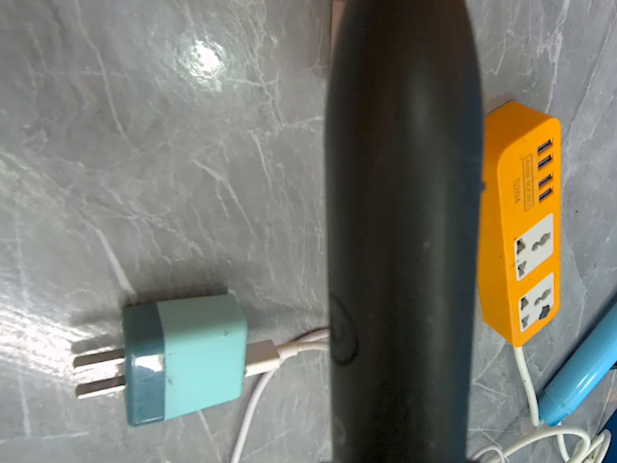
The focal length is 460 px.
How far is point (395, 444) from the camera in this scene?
0.218ft

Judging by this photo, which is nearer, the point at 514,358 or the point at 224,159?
the point at 224,159

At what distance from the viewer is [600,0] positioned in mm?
250

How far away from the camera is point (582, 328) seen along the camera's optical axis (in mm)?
423

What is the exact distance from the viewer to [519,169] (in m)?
0.233

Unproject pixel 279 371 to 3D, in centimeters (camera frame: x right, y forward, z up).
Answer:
(-1.3, 26.2, -7.1)

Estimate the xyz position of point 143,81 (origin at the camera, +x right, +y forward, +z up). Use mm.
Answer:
(-54, 174, 48)

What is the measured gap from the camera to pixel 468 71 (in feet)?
0.190

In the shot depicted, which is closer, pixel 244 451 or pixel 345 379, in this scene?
pixel 345 379

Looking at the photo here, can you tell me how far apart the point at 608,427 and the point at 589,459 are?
128 mm

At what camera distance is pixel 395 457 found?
0.220 feet

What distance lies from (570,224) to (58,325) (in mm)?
328

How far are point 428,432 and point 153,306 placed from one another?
0.158 metres

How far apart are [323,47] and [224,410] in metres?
0.176

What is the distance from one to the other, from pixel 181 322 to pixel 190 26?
0.104m

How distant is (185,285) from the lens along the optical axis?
216 mm

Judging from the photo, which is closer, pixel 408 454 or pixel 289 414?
pixel 408 454

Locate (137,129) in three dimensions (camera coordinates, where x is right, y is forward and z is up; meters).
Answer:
(-0.058, 0.181, 0.034)

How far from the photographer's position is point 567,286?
374mm

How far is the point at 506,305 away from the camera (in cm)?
29.1

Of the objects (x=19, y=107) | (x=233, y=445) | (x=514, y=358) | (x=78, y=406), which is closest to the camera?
(x=19, y=107)

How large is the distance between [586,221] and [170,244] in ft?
1.032

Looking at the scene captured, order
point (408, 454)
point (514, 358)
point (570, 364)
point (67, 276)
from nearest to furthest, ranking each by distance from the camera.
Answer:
point (408, 454), point (67, 276), point (514, 358), point (570, 364)
